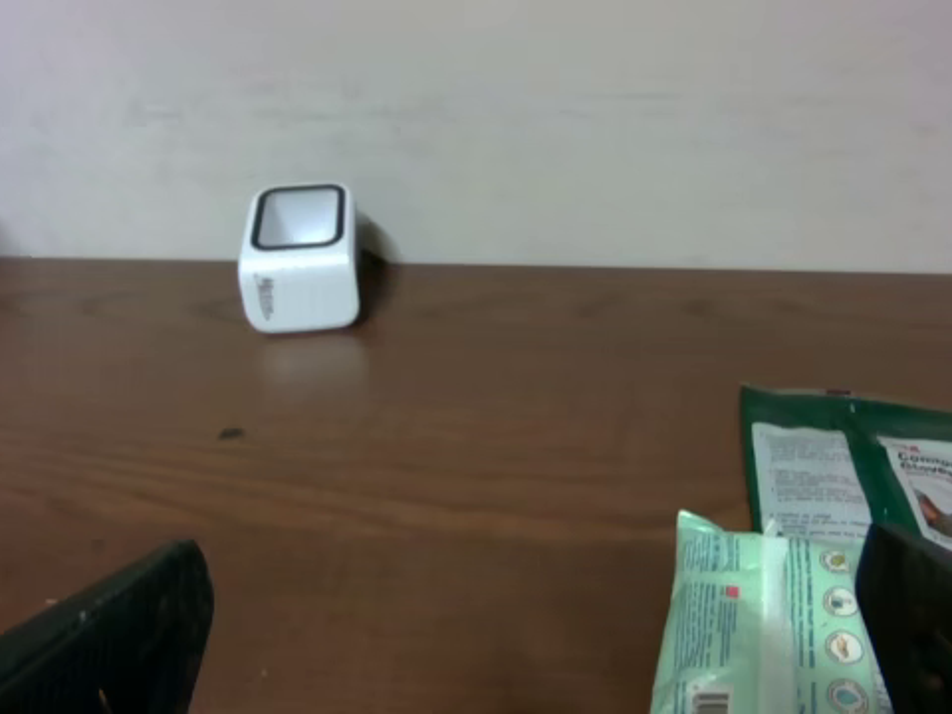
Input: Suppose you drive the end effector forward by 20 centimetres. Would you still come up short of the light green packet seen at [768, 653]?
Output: No.
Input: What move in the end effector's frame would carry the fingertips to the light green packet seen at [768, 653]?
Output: 9.1 centimetres to the right, 12.9 centimetres down, 9.9 centimetres forward.
